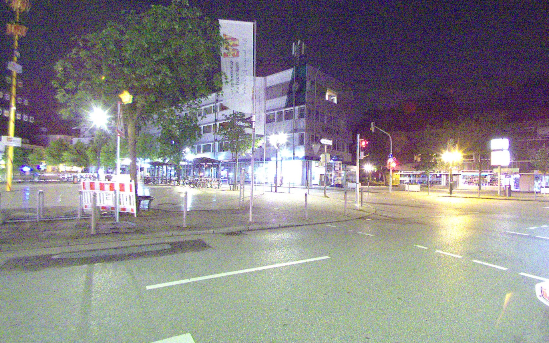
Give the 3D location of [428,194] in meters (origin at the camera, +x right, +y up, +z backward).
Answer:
(12.84, -1.69, -23.81)

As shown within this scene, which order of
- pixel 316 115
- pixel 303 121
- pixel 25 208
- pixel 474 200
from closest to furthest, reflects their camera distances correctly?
pixel 25 208
pixel 474 200
pixel 303 121
pixel 316 115

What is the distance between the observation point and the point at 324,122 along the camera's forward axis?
136 feet

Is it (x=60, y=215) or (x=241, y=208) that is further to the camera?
(x=241, y=208)

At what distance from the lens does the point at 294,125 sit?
39.1 m

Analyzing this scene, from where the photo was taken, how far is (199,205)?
11552mm

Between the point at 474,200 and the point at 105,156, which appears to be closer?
the point at 474,200

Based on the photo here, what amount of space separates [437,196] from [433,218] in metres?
13.1

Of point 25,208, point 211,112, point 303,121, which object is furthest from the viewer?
point 211,112

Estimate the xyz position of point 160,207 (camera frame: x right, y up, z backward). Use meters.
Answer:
(-4.32, -1.22, -10.52)

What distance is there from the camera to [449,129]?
3975 centimetres

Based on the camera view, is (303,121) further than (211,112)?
No

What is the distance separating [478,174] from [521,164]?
876 centimetres

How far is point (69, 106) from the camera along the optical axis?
27.0 feet

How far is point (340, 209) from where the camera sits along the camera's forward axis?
39.0 feet

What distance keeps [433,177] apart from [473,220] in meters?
46.9

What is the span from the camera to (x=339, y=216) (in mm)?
10067

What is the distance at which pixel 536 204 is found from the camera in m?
17.3

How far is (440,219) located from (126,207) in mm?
10646

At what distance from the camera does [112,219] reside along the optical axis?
709cm

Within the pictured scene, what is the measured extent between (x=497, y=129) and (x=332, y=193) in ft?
101

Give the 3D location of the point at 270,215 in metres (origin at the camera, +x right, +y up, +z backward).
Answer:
(-0.21, -1.41, -9.94)

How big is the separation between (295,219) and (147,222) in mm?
4371
